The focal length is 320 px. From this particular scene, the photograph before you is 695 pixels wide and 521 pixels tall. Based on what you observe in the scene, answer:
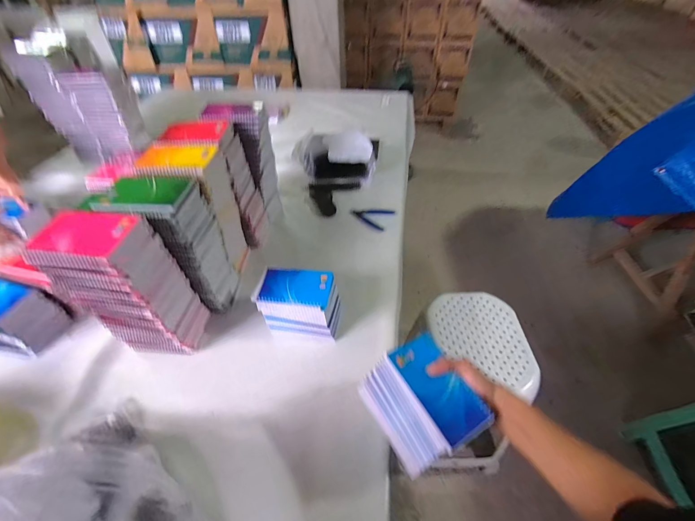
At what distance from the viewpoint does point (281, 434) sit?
508mm

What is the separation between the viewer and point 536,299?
1.64 metres

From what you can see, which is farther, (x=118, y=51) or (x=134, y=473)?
(x=118, y=51)

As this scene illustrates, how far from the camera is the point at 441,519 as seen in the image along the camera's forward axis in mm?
1093

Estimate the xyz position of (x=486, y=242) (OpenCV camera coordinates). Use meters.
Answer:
(0.761, -0.096, 1.760)

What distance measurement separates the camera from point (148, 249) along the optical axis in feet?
1.53

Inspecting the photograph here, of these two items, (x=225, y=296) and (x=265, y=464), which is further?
(x=225, y=296)

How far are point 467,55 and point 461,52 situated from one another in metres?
0.05

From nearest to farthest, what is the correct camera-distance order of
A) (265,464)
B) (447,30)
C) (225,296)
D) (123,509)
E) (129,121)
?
1. (123,509)
2. (265,464)
3. (225,296)
4. (129,121)
5. (447,30)

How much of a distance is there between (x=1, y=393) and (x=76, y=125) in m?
0.80

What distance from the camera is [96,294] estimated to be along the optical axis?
47.2 centimetres

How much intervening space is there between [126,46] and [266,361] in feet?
7.08

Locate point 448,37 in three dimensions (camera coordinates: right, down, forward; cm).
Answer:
(68.1, -150.1, 216.4)

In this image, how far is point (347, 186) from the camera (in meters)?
0.94

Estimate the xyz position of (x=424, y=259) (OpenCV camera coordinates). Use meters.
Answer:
(0.431, -0.003, 1.799)

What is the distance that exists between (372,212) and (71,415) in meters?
0.72

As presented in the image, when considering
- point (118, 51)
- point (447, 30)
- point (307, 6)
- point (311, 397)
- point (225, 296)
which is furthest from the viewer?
point (447, 30)

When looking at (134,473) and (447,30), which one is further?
(447,30)

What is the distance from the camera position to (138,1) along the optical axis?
1.69 m

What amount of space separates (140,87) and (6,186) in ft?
4.89

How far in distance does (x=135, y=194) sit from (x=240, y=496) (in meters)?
0.47

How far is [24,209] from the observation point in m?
0.82

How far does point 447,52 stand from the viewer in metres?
2.21
